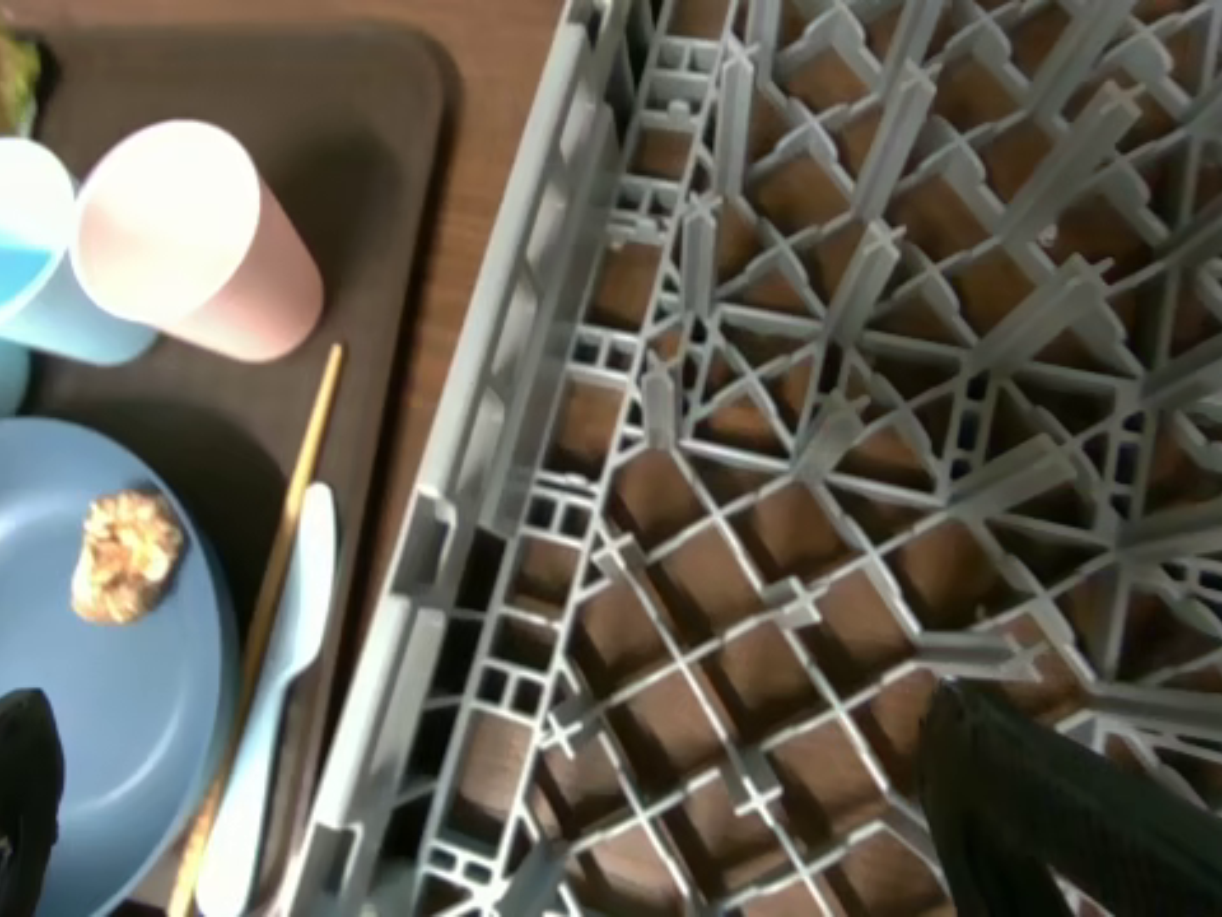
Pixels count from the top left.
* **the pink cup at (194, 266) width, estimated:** 3 in
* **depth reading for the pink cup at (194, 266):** 14 in
